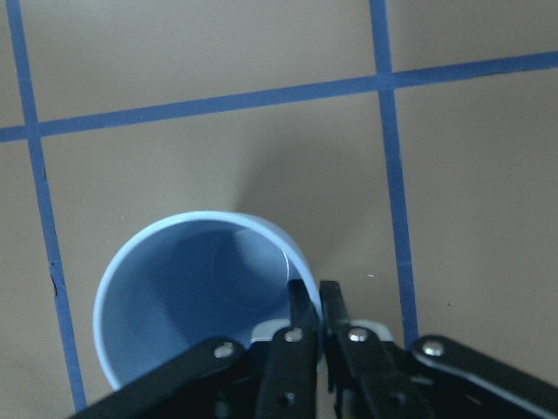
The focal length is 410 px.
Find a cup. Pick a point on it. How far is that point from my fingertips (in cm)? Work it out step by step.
Where the fingertips would meet: at (315, 307), depth ≈ 15.9 cm
Cup: at (200, 275), depth ≈ 24.5 cm
Ahead = object depth - fingertip depth = 24.5 - 15.9 = 8.6 cm
Right of the fingertips ≈ -6.3 cm
Down from the fingertips ≈ 0.2 cm
Straight-line distance = √(ahead² + right² + down²) = √(8.6² + (-6.3)² + 0.2²) = 10.7 cm
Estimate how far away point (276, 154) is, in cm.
26.5
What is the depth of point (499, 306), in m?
0.26
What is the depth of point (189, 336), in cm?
20.9
